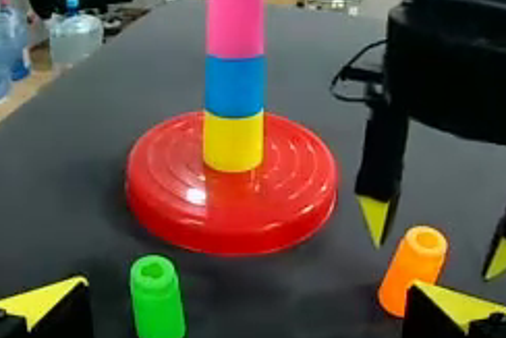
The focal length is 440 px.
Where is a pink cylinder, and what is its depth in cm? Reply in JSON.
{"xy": [235, 11], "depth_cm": 28.3}
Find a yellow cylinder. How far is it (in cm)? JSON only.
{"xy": [235, 142], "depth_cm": 32.1}
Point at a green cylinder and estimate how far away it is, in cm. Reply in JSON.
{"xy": [156, 291], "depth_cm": 20.1}
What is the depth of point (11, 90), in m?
1.997
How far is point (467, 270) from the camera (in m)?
0.286
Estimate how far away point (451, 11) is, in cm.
13.0
